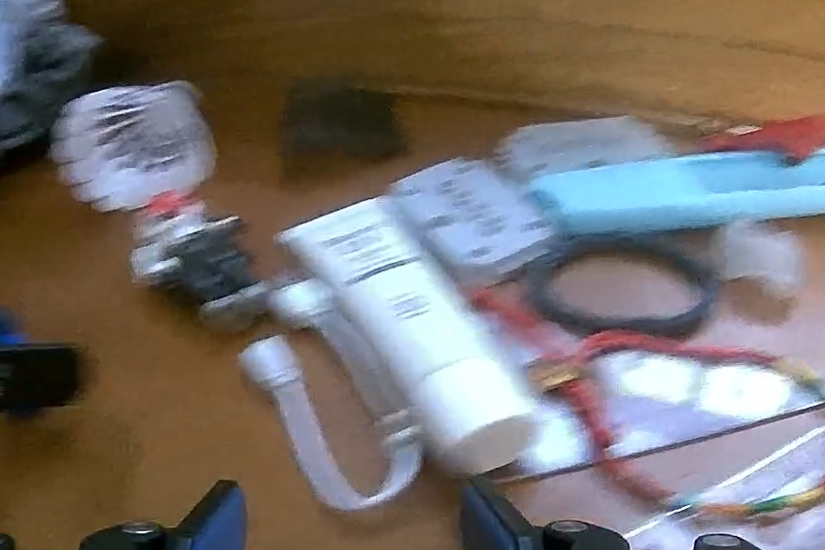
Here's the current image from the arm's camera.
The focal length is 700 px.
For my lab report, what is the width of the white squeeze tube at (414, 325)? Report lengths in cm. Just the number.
3.4

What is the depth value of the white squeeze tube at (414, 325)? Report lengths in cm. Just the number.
19.4

